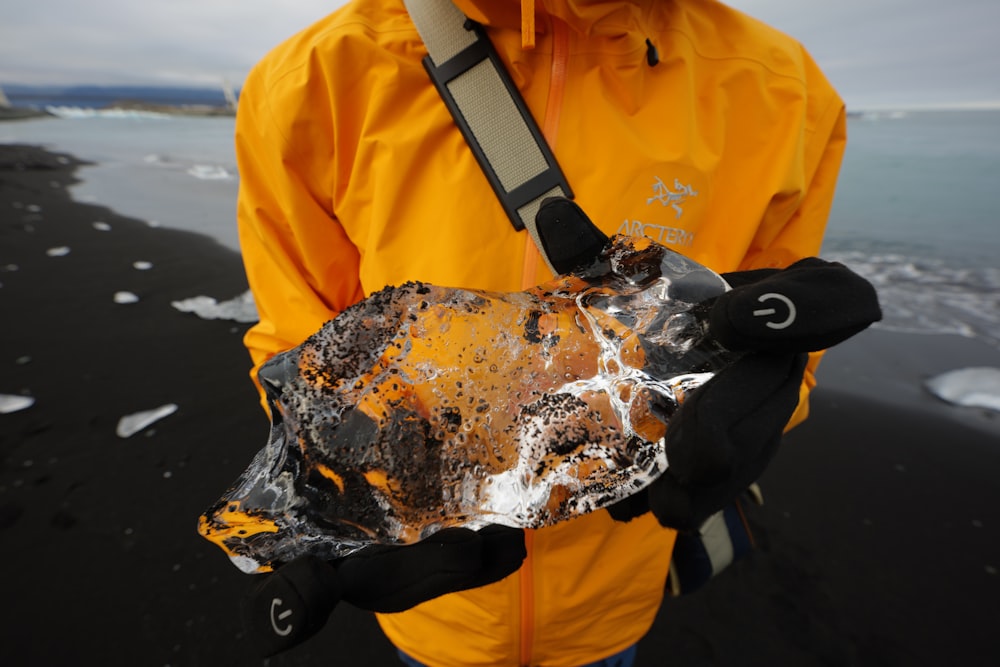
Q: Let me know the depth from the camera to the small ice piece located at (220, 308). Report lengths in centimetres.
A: 183.1 centimetres from the camera.
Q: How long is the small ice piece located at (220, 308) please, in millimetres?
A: Best guess, 274 millimetres.
